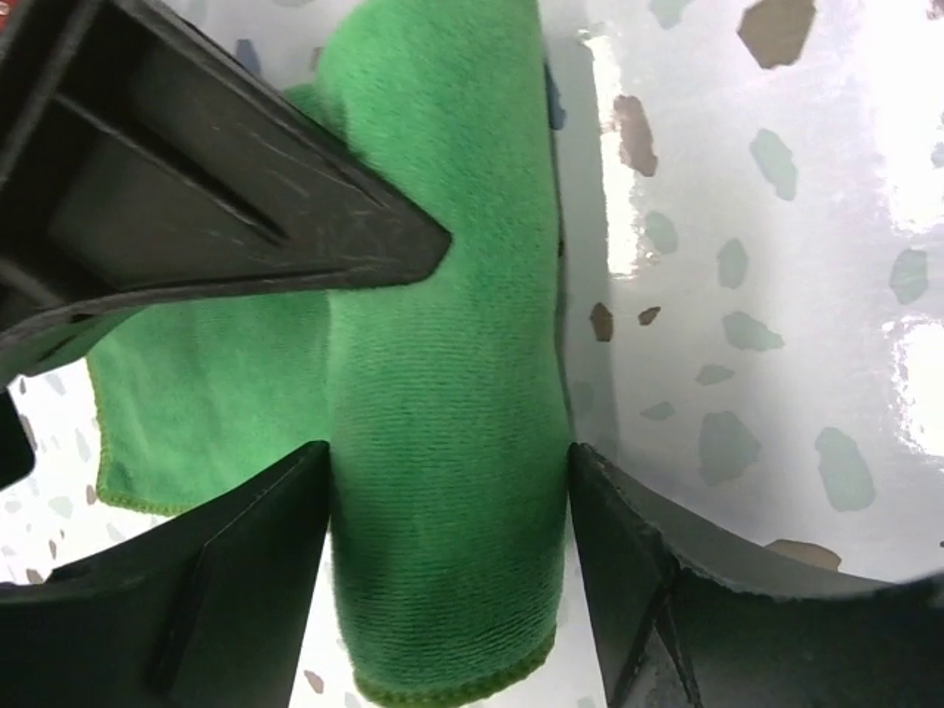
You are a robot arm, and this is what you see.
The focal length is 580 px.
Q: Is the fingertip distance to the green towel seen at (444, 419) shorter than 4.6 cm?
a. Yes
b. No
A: a. Yes
